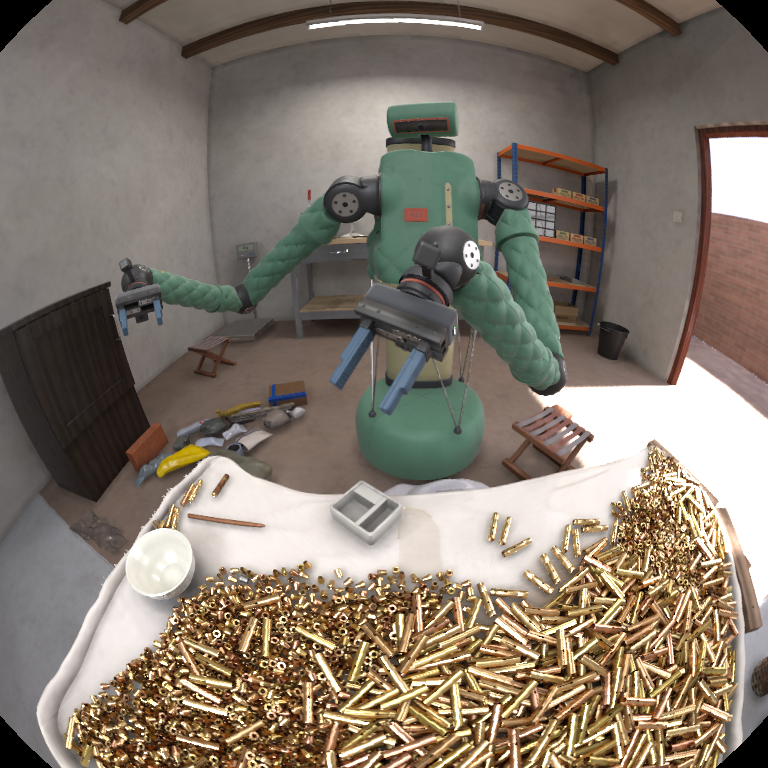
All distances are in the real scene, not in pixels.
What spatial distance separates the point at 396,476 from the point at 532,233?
0.928m

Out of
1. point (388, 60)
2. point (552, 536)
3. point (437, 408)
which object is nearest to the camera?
point (552, 536)

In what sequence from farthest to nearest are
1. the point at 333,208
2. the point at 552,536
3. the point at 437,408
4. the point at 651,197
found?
the point at 651,197
the point at 437,408
the point at 333,208
the point at 552,536

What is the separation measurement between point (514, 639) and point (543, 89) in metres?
3.838

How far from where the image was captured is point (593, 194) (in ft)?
7.324

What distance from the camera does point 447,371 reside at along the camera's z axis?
124.5 cm

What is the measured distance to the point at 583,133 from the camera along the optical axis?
190.8 cm

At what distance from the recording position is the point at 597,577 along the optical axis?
28.6cm

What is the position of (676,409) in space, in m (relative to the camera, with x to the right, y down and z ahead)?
(1.965, 0.171, 1.381)

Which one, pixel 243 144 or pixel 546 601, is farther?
pixel 243 144

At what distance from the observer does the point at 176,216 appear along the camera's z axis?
1938 millimetres

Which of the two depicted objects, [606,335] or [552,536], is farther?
[606,335]

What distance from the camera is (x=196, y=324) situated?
8.157 feet

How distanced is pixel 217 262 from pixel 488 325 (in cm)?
317.1

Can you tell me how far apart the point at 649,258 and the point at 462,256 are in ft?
8.754

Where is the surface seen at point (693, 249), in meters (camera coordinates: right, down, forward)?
(2.194, -0.954, 1.208)

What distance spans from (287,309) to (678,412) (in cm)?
347.6

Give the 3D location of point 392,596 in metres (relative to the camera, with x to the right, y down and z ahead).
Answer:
(0.011, 0.264, 0.317)

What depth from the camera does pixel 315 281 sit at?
2.819 meters

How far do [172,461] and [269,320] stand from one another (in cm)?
194.2

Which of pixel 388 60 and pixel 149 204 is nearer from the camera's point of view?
pixel 149 204

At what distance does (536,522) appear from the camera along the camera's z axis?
16.09 inches

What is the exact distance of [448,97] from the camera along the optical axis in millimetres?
1900
